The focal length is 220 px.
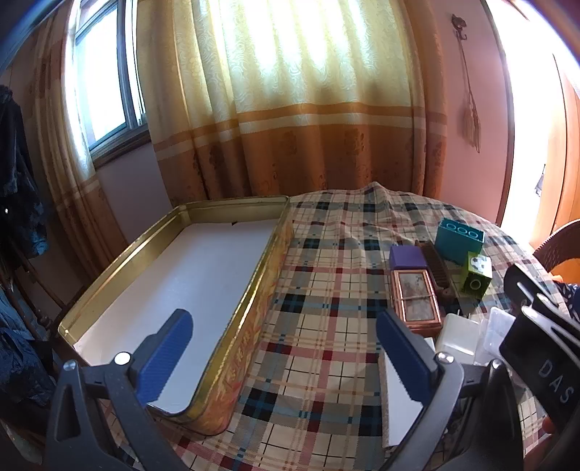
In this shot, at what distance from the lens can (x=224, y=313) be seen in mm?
203

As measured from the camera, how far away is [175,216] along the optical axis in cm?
33.3

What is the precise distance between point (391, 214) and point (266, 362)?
0.286m

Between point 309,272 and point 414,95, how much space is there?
585 mm

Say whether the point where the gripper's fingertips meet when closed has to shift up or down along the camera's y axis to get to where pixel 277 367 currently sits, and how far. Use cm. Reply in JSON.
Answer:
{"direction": "down", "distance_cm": 6.2}

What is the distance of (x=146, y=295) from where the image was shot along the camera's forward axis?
0.228 metres

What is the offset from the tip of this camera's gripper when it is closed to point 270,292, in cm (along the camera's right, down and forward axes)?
(-1.3, 0.9, 8.1)

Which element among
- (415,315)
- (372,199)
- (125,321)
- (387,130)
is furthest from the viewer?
(387,130)

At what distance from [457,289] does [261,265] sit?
21.0 centimetres

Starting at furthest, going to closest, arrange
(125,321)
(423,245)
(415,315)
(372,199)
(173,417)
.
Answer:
(372,199) → (423,245) → (125,321) → (415,315) → (173,417)

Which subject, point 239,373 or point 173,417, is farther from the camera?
point 239,373

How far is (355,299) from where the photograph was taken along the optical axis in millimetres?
209

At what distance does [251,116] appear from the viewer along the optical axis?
1.809 feet

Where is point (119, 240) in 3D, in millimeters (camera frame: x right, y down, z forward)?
(-938, -43, 1011)

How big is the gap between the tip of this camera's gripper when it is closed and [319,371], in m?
0.071

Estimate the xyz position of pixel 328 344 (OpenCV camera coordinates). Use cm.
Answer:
(3.8, 8.1, 17.3)

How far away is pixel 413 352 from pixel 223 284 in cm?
20.6

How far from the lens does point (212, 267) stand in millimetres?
263

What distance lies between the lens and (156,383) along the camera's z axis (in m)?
0.064

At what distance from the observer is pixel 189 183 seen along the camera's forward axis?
66.3cm

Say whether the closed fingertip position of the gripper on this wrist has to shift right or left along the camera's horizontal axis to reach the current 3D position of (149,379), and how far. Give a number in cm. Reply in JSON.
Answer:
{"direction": "left", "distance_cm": 4.9}

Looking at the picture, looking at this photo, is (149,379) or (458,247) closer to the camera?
(149,379)

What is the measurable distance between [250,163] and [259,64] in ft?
1.044

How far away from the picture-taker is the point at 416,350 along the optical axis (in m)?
0.067

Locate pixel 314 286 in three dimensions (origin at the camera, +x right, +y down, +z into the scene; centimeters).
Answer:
(3.2, 4.1, 23.4)

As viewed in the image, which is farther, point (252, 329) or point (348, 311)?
point (348, 311)

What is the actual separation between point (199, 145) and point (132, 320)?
60.5 centimetres
